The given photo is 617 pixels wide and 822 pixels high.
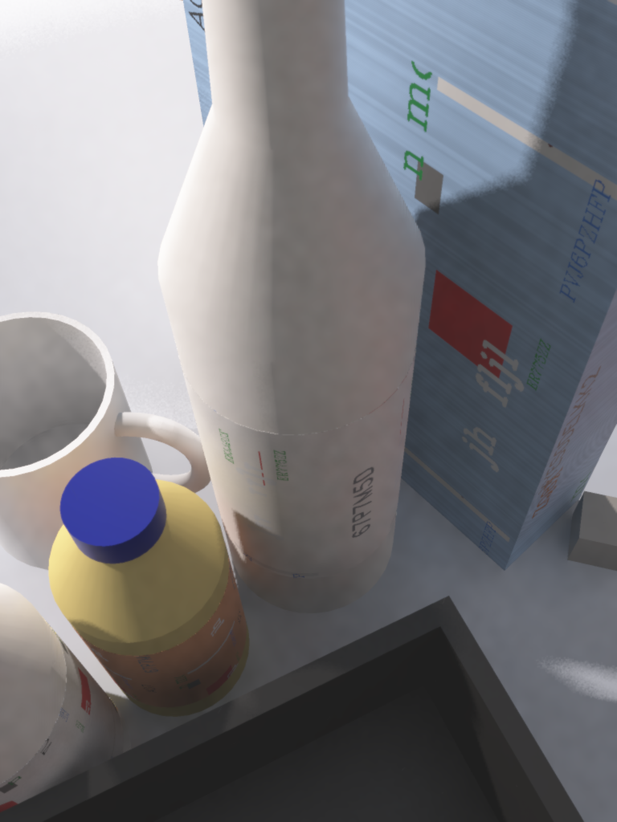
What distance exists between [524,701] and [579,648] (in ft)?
0.11

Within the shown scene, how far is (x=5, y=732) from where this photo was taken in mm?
241

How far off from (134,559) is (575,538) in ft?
0.68

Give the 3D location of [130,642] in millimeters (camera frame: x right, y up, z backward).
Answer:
(-57, -75, -281)

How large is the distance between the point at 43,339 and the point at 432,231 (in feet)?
0.61

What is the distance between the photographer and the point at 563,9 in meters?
0.19

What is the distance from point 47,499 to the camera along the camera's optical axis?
0.34 metres

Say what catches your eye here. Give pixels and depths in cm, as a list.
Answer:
- mug [55,414]: 42.7 cm

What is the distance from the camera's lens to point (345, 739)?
1.148ft

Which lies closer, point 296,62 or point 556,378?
point 296,62

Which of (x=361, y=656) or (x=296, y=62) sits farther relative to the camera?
(x=361, y=656)

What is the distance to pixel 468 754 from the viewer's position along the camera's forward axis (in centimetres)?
33.4

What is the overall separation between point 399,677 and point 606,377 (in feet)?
0.45

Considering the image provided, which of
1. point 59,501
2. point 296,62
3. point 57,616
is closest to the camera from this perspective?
point 296,62

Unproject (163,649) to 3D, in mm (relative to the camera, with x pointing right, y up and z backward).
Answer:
(-49, -80, -291)

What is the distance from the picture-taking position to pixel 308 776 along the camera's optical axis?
0.34 meters

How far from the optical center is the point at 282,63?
0.586 ft

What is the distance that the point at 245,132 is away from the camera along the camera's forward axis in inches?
7.65
